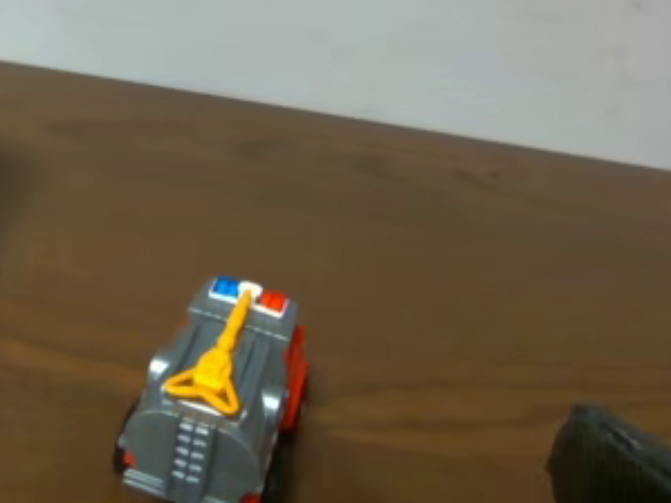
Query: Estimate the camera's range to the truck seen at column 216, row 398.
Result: The truck seen at column 216, row 398 sits about 9.4 in away.
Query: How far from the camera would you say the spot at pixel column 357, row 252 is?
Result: Estimated at 17.9 in.
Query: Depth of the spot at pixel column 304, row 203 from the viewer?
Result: About 19.3 in.
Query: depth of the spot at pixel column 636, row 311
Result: The spot at pixel column 636, row 311 sits about 18.5 in away.
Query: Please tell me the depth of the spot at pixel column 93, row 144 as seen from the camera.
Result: Looks like 19.3 in.
